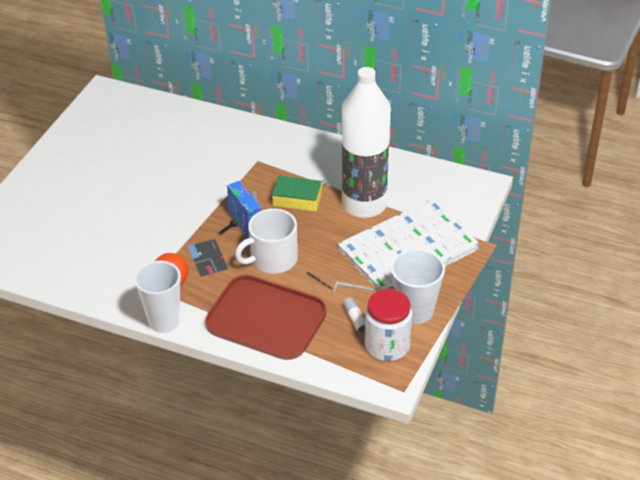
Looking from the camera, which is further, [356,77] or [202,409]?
[202,409]

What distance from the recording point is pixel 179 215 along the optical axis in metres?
2.360

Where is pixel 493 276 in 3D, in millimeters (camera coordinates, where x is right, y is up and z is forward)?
(391, -82, 2751)

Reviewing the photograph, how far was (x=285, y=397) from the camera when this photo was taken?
10.254 ft

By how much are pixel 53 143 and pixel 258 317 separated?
0.660m

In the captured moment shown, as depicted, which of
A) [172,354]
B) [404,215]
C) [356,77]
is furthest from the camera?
[172,354]

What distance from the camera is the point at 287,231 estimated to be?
2274 mm

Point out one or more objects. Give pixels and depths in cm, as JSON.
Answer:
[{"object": "tray", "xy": [266, 317], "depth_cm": 216.3}, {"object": "card", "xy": [208, 257], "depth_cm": 227.5}]

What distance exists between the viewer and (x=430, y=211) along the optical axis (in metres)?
2.338

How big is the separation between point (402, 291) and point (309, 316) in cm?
18.1

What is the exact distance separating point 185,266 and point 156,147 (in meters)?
0.405

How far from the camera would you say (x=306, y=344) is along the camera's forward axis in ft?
6.907

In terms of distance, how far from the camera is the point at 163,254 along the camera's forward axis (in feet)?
7.198

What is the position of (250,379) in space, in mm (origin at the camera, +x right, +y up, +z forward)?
(-180, -362, 3169)

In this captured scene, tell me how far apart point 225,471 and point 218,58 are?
1.011 m

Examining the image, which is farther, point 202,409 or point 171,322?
point 202,409

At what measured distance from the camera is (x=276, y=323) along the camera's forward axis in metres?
2.152

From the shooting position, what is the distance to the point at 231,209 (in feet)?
7.657
